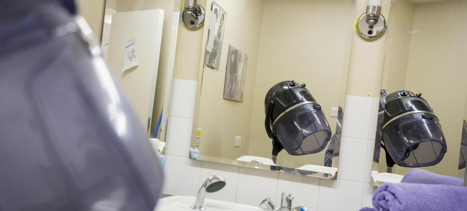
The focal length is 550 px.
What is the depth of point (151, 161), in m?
1.123
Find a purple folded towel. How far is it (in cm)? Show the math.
Location: (430, 178)
Endpoints: (404, 175), (463, 182)
Size in pixels = √((463 - 404)² + (182 - 175)²) = 59 px
True size ≈ 26.0 cm
Distance = focal length · true size / size in pixels = 550 · 26.0 / 59 = 242.4 cm
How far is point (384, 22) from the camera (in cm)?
283.2
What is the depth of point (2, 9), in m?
1.115
